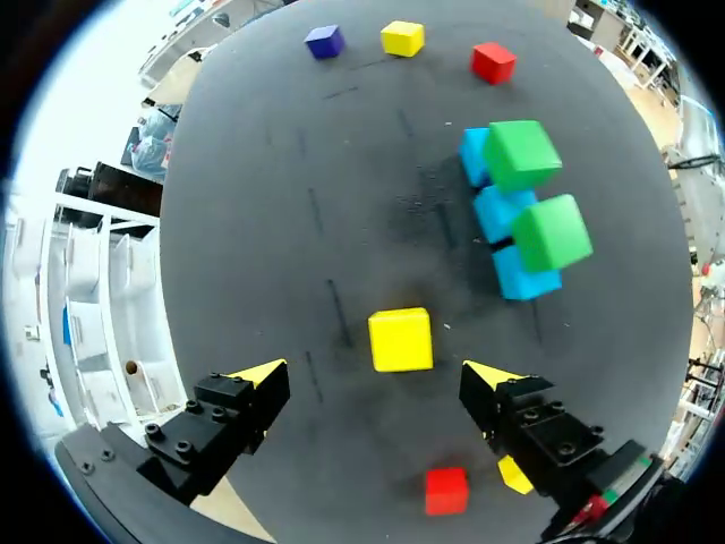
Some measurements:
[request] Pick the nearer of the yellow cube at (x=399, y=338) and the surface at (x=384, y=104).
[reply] That's the yellow cube at (x=399, y=338).
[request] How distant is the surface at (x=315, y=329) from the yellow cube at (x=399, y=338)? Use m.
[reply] Around 0.068 m.
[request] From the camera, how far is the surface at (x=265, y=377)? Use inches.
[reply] I'd say 3.3 in.
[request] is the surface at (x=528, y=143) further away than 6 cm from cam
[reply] Yep.
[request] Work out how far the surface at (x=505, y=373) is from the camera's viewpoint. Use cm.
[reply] Looks like 8.5 cm.
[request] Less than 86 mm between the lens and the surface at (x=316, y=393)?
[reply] Nope.
